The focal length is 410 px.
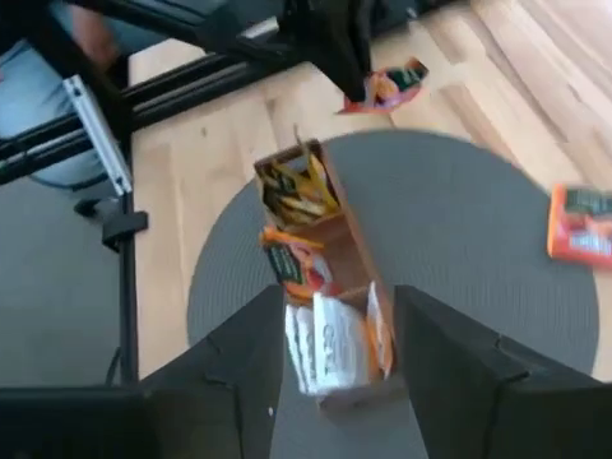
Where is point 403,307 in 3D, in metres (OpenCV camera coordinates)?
(0.023, 0.018, 0.097)

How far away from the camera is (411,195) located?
1.392 ft

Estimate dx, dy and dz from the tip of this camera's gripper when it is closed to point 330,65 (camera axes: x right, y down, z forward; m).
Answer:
(0.008, -0.138, 0.191)

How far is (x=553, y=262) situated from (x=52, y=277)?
5.638ft

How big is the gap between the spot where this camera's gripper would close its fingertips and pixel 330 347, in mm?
204

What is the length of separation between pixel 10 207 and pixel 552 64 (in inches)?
84.64

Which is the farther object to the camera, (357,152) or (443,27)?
(443,27)

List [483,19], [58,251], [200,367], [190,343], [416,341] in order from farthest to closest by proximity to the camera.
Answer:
[58,251], [483,19], [190,343], [416,341], [200,367]

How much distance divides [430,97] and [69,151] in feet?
1.645

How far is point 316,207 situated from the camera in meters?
0.386

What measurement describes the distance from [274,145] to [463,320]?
44.6cm

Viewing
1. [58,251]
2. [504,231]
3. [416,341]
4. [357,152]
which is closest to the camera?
[416,341]

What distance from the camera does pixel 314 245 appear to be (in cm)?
38.4

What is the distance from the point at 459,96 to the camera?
47.2cm

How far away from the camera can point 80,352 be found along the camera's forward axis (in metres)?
1.386

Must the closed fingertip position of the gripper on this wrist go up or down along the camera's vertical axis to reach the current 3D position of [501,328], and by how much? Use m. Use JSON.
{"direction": "down", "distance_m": 0.063}

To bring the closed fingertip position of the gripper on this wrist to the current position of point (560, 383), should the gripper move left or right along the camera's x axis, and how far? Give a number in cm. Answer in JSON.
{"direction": "right", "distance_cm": 2.7}

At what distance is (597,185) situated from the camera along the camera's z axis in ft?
1.253

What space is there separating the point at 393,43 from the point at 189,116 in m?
0.292

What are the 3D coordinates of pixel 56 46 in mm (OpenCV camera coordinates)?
(-285, -209, 466)

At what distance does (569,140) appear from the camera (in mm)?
410

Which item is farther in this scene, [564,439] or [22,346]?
[22,346]

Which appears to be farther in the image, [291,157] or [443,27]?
[443,27]

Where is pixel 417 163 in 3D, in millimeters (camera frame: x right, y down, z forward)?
(119, -70, 441)

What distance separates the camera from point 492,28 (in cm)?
51.0

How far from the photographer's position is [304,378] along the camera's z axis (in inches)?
11.29

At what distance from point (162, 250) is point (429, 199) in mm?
300
